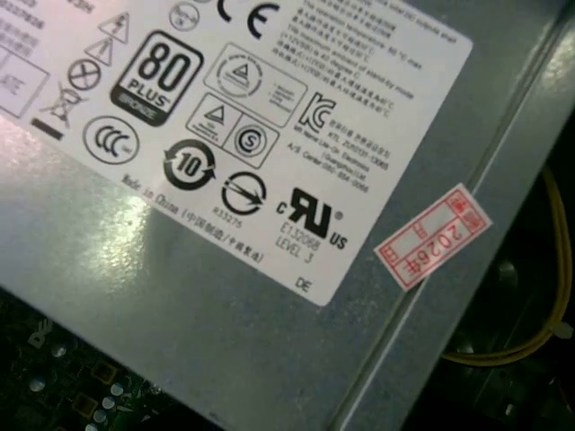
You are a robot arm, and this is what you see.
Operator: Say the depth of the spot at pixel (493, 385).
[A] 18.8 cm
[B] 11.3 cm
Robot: A
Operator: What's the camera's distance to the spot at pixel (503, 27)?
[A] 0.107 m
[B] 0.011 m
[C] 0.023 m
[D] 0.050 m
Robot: D
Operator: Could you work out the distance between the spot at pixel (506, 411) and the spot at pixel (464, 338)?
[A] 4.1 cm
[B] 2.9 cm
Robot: A
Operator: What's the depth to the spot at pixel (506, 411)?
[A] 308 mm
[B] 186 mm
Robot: B
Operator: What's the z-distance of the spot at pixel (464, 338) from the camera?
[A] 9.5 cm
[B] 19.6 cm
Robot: B
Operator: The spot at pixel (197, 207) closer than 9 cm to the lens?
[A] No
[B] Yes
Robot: B
